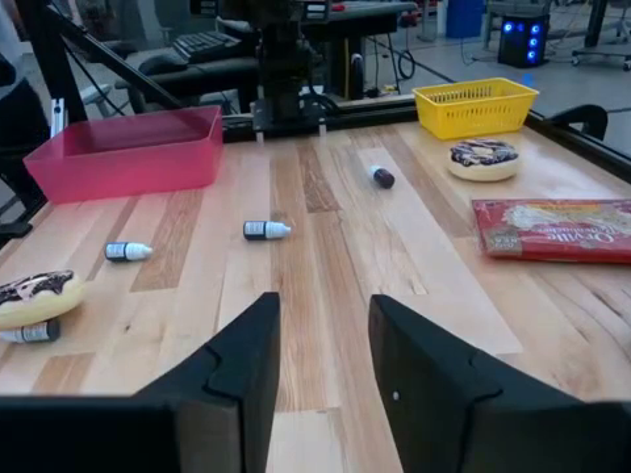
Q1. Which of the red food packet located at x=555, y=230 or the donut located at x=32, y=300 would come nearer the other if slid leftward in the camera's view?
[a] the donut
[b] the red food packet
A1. b

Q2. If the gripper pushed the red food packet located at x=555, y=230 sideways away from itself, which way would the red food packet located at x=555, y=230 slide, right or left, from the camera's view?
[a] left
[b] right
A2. b

